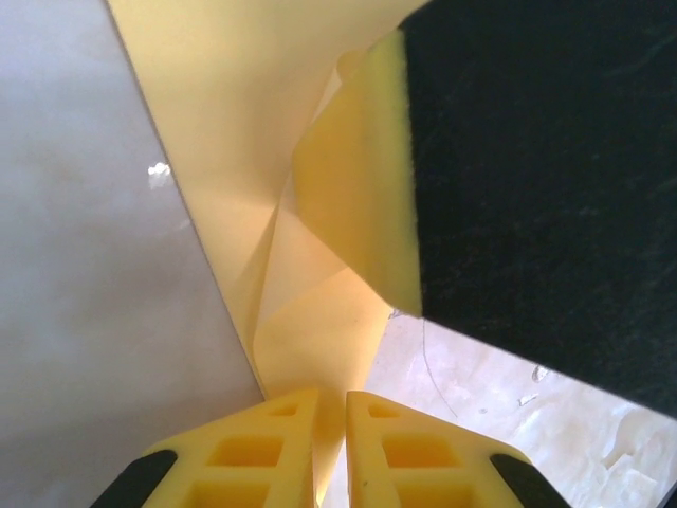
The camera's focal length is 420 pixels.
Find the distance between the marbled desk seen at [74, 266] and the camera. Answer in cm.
6.9
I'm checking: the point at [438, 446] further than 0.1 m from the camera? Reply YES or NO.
NO.
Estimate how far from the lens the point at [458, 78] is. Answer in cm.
4.1
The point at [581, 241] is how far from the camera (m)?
0.039
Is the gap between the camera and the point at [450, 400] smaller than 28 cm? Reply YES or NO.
YES.
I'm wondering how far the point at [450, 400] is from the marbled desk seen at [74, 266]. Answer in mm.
106
